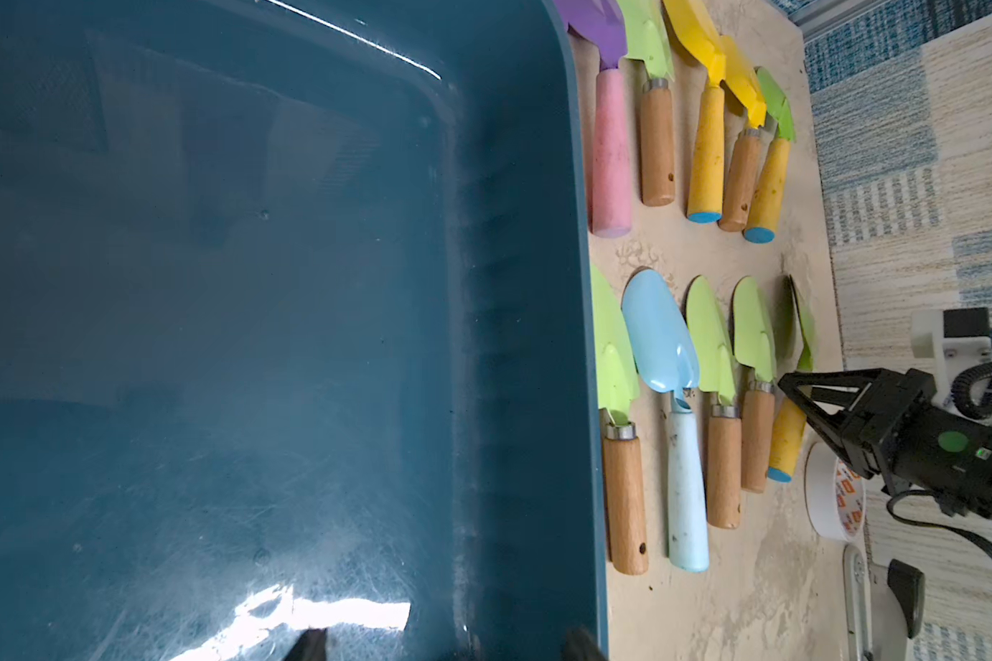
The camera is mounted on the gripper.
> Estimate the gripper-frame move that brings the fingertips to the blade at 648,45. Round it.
Approximately 15 cm to the right, 11 cm up and 35 cm forward.
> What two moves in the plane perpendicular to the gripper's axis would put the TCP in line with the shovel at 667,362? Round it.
The in-plane displacement from the gripper axis to the shovel at 667,362 amounts to 15 cm to the right and 8 cm down.
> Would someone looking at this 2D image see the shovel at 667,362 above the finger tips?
Yes.
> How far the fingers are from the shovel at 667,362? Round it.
My estimate: 29 cm.
